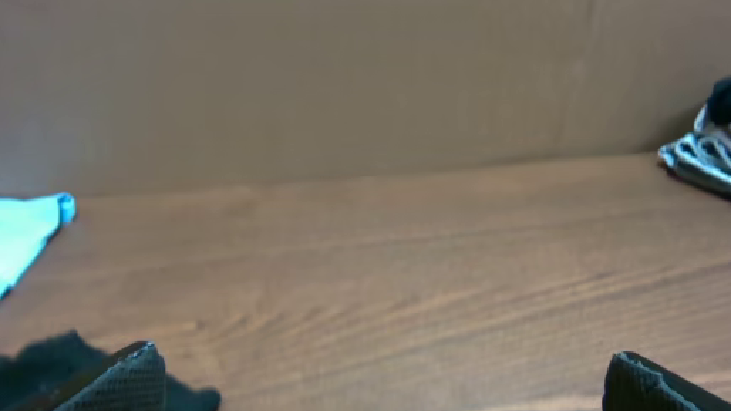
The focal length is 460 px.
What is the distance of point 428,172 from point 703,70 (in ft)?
1.36

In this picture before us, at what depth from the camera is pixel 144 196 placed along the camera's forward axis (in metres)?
0.57

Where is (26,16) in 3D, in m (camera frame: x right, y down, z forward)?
(-0.331, -0.185, 0.466)

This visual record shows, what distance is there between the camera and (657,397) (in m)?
0.08

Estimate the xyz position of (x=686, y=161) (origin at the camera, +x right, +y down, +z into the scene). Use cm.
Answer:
(41.2, -5.6, 56.8)

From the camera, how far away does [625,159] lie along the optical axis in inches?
25.12

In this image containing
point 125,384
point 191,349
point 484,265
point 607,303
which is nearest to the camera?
point 125,384

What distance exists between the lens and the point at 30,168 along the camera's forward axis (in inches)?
21.69

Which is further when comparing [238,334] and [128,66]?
[128,66]

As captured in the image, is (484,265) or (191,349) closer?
(191,349)

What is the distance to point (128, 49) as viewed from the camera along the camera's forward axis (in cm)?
49.3

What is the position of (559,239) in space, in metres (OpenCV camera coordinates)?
(0.201, 0.036, 0.467)

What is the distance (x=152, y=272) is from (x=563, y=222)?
0.42 metres

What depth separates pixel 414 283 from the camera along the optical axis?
1.359 ft

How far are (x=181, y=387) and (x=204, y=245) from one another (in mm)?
187

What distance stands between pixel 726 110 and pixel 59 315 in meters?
0.72

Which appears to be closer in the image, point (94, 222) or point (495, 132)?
point (94, 222)

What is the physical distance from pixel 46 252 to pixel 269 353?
0.937 feet

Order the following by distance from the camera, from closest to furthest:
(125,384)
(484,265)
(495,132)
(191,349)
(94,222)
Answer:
(125,384) < (191,349) < (484,265) < (94,222) < (495,132)

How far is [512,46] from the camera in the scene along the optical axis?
554mm

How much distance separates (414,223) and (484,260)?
3.72 inches

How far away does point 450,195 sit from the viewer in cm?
55.8

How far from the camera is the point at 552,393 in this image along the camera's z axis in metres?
0.31
